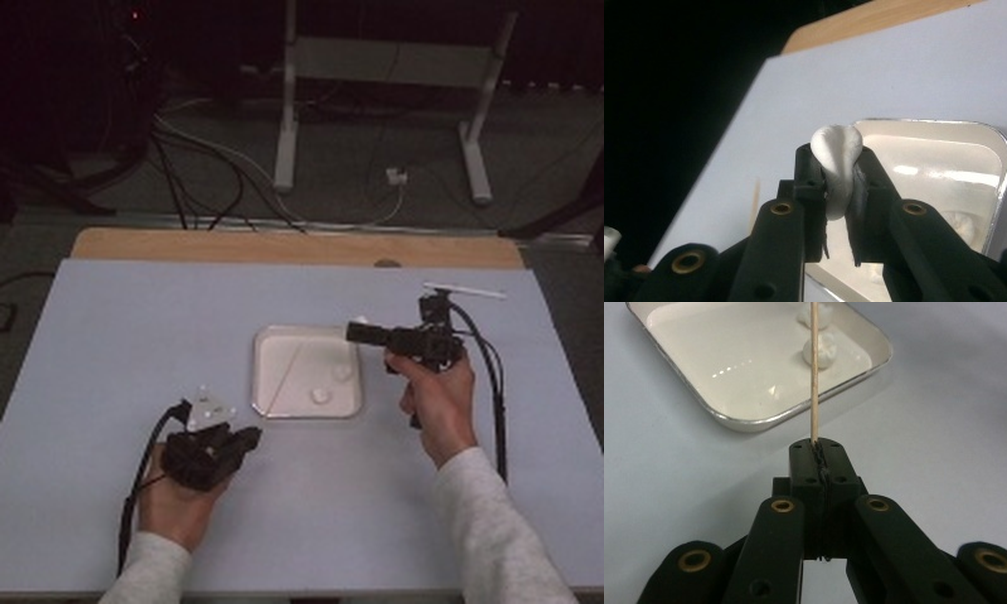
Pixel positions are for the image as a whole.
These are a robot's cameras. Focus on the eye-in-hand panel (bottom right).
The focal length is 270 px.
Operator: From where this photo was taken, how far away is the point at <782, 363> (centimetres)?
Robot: approximately 19.8cm
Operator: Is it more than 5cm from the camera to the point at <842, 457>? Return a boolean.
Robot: true
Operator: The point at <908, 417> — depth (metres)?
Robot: approximately 0.197m
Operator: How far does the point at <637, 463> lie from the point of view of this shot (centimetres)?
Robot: approximately 13.7cm
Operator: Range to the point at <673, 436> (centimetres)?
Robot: approximately 15.0cm
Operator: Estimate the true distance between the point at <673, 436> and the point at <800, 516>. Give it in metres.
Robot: approximately 0.114m
